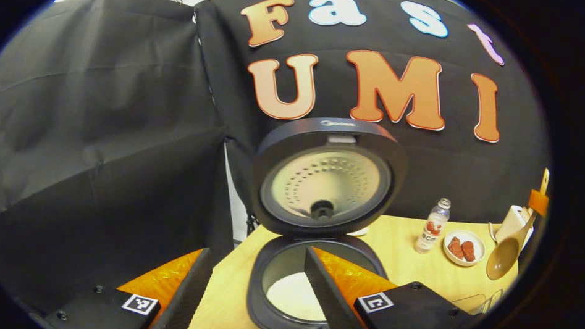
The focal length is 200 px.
[request] Can you tell how far the point at x=333, y=89 is from the camera?
[reply] 72.1 cm
[request] Find the distance between the rice cooker seen at x=288, y=292 and the camera.
[reply] 33.1 cm
[request] Is the point at x=224, y=134 less than 70 cm from the camera? (yes/no)
[reply] No
